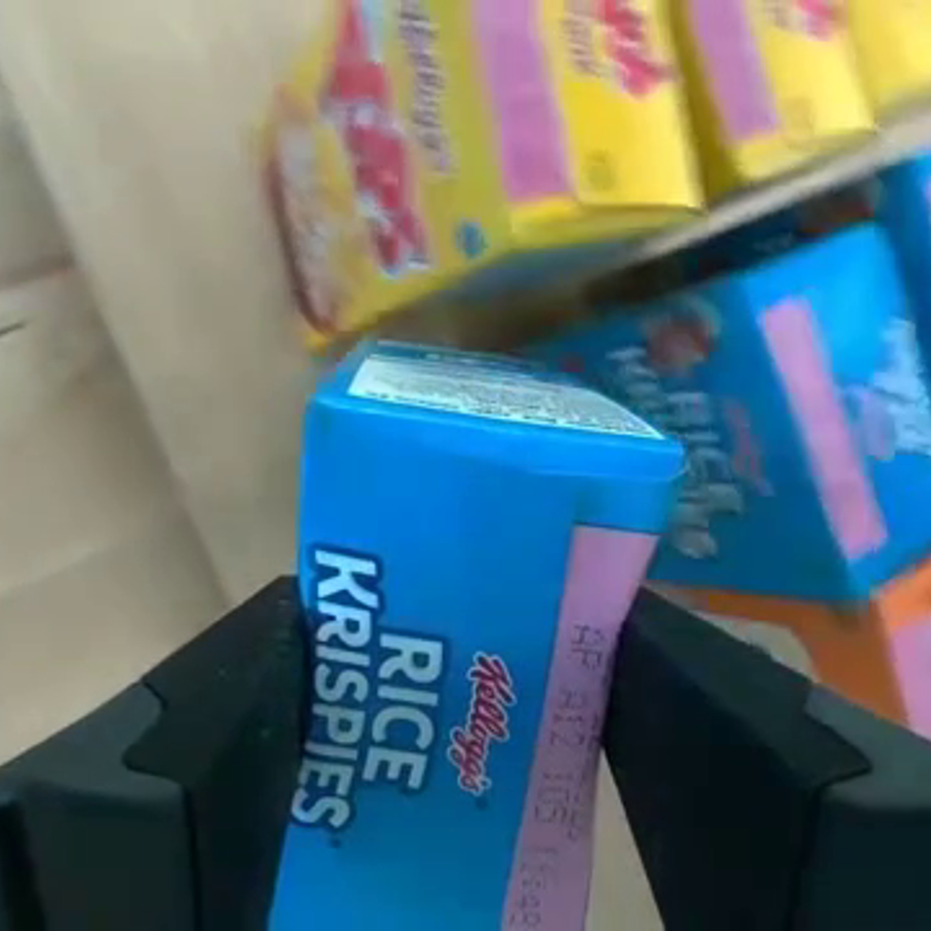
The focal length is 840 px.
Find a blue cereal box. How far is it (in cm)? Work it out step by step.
Location: (490, 479)
Endpoints: (312, 635), (611, 655)
Size in the image = √((611 - 312)² + (655 - 635)²) = 300 px
Physical size ≈ 3.4 cm
Distance from the camera = focal length × physical size / size in the image = 840 × 3.4 / 300 = 9.5 cm
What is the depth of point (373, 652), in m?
0.094
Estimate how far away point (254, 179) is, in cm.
25.2
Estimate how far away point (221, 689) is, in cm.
7.2
